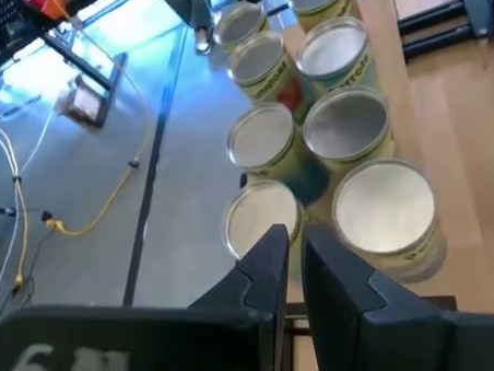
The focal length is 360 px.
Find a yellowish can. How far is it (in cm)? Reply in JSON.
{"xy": [384, 210], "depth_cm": 23.9}
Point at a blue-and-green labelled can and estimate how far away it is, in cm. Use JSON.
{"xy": [348, 130], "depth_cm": 27.8}
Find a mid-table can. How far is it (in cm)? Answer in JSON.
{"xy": [336, 62], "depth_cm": 31.4}
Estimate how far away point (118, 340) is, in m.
0.036
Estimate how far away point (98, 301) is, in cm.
186.2
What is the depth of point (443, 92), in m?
0.516
